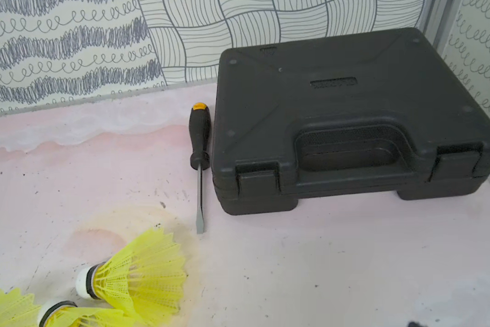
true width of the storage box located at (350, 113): 0.22m
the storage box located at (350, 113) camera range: 0.26m
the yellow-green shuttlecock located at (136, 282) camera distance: 0.20m
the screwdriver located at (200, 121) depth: 0.34m
